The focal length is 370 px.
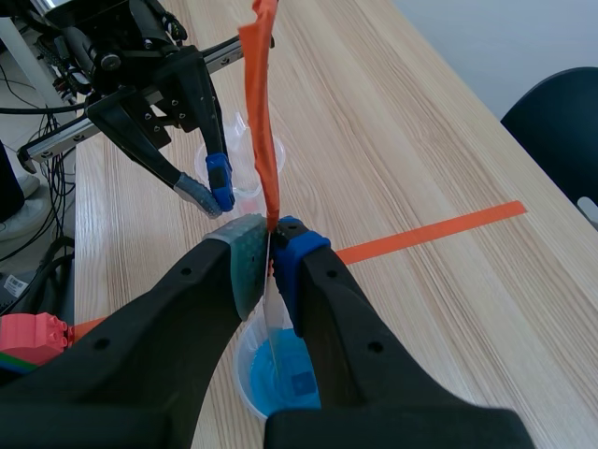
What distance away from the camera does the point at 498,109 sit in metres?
1.049

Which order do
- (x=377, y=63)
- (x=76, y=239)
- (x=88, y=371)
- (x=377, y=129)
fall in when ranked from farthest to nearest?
(x=377, y=63) > (x=377, y=129) > (x=76, y=239) > (x=88, y=371)

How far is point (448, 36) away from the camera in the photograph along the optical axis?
1023mm

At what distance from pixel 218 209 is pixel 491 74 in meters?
1.054

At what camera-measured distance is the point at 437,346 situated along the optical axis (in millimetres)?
367

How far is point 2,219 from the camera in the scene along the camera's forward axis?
1.122 meters

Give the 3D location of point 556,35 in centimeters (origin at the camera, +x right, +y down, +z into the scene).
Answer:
(59.0, -44.0, 84.6)

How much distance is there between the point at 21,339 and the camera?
33.2 centimetres

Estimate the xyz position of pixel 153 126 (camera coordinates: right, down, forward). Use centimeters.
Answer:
(-9.6, -6.1, 23.2)

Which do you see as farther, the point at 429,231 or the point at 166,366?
the point at 429,231

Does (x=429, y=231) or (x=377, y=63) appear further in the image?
(x=377, y=63)

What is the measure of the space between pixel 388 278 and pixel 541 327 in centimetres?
16.3

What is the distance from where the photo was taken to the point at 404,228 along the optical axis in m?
0.447

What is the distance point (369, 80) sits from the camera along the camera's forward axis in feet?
2.008

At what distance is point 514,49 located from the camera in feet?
3.034

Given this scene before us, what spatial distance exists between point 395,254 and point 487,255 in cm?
10.7

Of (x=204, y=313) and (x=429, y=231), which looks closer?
(x=204, y=313)

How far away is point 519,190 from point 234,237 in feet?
1.583

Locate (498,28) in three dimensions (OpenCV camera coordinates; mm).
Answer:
(495, -497, 923)

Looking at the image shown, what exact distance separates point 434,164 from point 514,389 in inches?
11.43

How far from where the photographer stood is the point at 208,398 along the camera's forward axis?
0.343 m

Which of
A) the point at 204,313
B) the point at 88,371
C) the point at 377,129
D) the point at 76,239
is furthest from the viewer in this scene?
the point at 377,129
